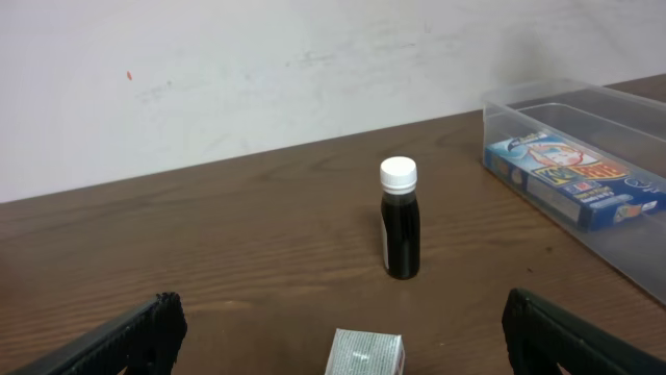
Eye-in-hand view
How far does the camera sit from the white cap?
Options: 0.835 m | 0.276 m | 0.399 m | 0.578 m
0.276 m
What is the depth value of the container at (586,129)?
Options: 0.204 m | 0.415 m
0.415 m
I'm curious how wide the white cap is.
Options: 0.044 m | 0.065 m | 0.030 m | 0.096 m
0.030 m
Estimate the real-world distance between the container at (586,129) and the white cap at (399,167).
Options: 0.637 m | 0.140 m | 0.299 m | 0.066 m
0.299 m
